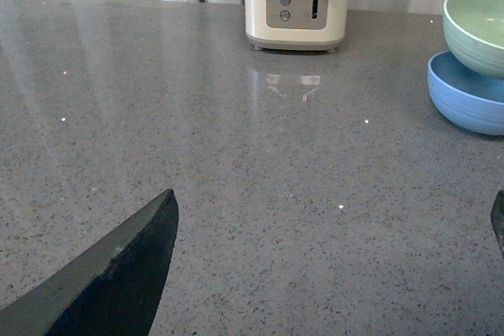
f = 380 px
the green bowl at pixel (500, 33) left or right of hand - right
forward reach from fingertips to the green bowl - 348 mm
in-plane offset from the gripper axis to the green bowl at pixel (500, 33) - right 228 mm; down 55 mm
